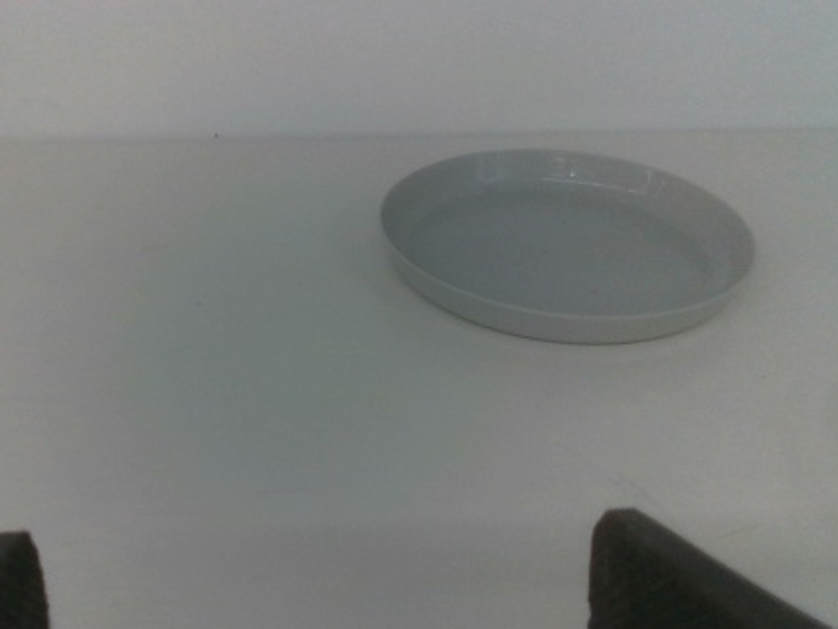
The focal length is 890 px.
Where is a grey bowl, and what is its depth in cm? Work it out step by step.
Location: (566, 246)
Edge pixels: (384, 225), (747, 268)
Apparent size = √((747 - 384)² + (268 - 225)²) = 366 px
True size ≈ 18.2 cm
Depth = focal length · true size / apparent size = 890 · 18.2 / 366 = 44.3 cm
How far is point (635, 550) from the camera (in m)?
0.103
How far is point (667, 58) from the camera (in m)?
0.590
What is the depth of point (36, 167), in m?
0.587
